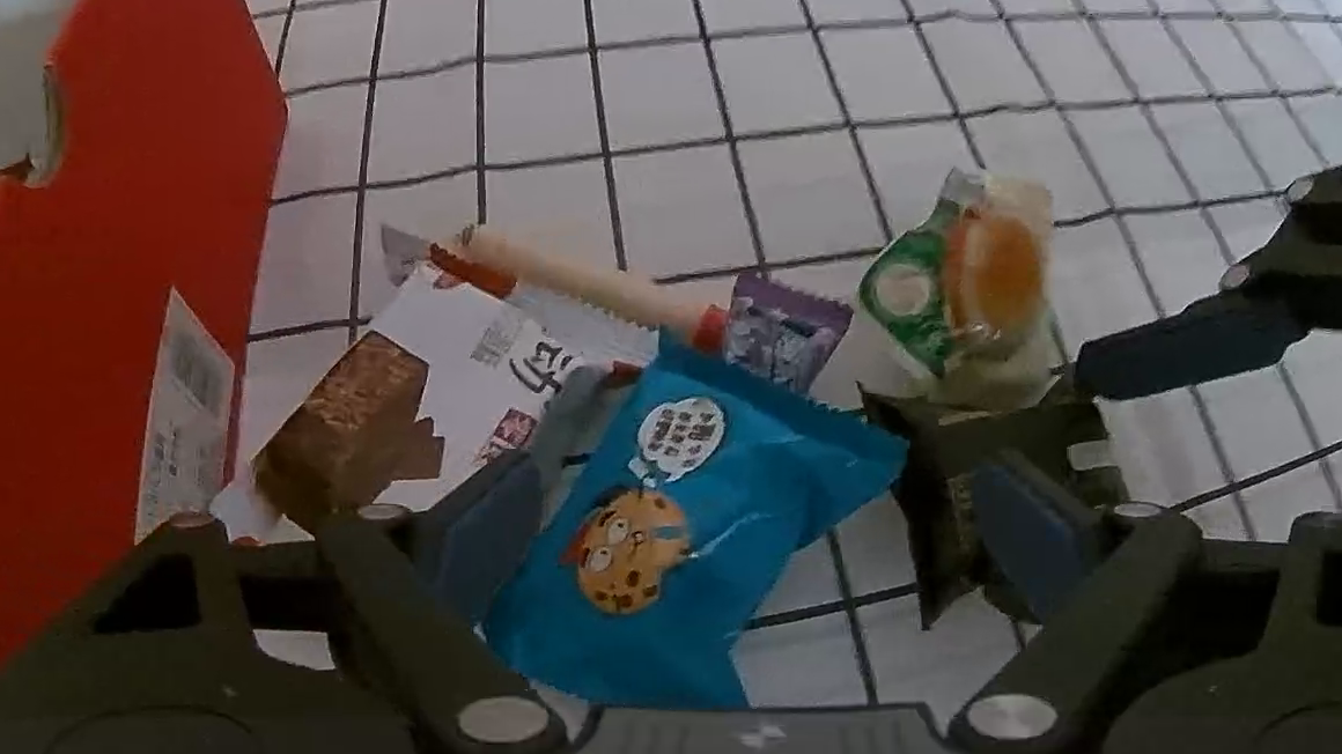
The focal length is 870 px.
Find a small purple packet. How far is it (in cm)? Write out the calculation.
Position in the image: (780, 330)
Endpoints: (729, 308), (832, 352)
Apparent size = √((832 − 729)² + (352 − 308)²) = 112 px
Real size ≈ 2.6 cm
Depth = focal length × real size / apparent size = 870 × 2.6 / 112 = 20.2 cm
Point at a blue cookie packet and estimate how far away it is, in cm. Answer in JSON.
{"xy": [677, 527], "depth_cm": 15.6}
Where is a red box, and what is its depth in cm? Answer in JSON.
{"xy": [97, 274], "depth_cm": 13.5}
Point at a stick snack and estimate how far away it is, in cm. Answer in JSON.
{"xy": [583, 283], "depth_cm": 21.7}
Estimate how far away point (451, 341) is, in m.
0.185
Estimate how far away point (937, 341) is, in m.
0.197
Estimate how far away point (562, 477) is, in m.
0.176
